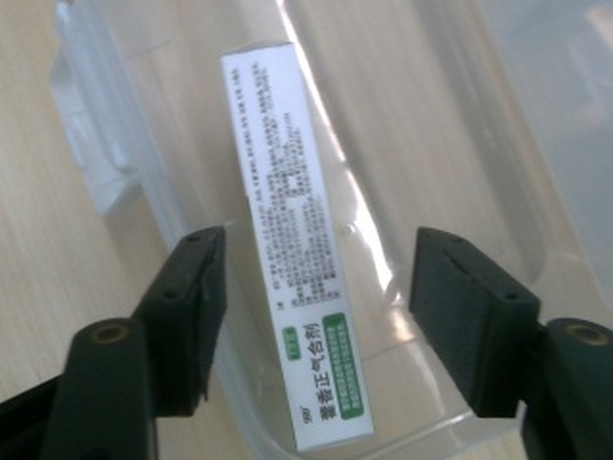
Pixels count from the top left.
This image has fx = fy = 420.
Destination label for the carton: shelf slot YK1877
> Let me check the distance from the box at pixel [297, 250] to the bin at pixel [468, 123]. Give it in inches. Roughly is fine. Leave out the unit.
6
> Kindly provide the distance between pixel [106, 133] and pixel [382, 273]. Give it in inches. Roughly is fine. Leave out the unit.
7
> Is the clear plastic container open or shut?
Open
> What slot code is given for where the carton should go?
YK1877
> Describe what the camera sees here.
A long, narrow white carton with Chinese text and green panels lies in a clear plastic container. The container rests on a light wood-look surface. Two dark gripper fingers reach in from the lower left and lower right.
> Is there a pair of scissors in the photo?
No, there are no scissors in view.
> I want to know how far pixel [106, 94] is from pixel [472, 391]. Give it in inches. Roughly is fine. Leave out the unit.
5
